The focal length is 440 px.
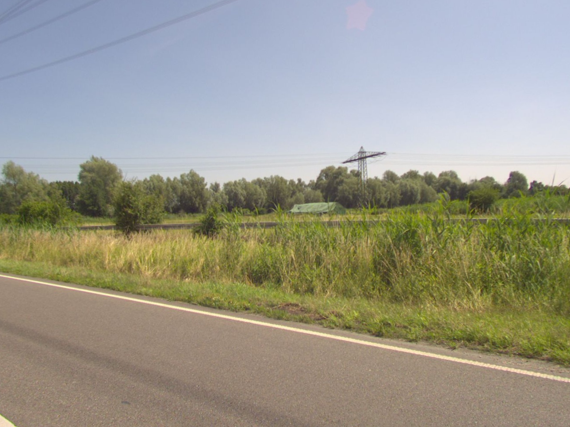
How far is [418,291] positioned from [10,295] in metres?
8.28

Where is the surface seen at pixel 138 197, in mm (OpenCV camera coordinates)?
(-9370, -982, 27546)

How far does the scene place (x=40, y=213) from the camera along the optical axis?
112ft

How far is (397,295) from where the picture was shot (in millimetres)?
7928

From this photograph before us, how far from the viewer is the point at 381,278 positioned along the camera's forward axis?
8.40 metres

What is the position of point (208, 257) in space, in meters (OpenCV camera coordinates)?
(-2.07, 1.16, 11.73)

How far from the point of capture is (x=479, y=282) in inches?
310

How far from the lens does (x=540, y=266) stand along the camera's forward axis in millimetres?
7267

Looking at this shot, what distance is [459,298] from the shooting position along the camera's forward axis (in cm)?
754

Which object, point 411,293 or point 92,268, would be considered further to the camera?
point 92,268

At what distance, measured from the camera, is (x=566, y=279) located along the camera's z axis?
22.4 feet

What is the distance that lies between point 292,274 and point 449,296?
3.36m

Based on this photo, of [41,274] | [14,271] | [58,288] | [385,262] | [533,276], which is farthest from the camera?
[14,271]

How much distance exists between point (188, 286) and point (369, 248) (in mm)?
3795

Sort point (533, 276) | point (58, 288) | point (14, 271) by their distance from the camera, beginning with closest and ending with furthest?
point (533, 276), point (58, 288), point (14, 271)

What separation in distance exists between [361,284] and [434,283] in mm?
1340

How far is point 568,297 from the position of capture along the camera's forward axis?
259 inches

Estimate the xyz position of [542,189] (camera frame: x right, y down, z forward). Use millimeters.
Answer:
(4528, -403, 8157)

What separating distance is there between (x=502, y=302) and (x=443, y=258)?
119 cm

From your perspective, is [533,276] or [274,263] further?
[274,263]

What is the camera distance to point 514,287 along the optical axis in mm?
7166

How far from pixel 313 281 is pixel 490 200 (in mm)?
75078
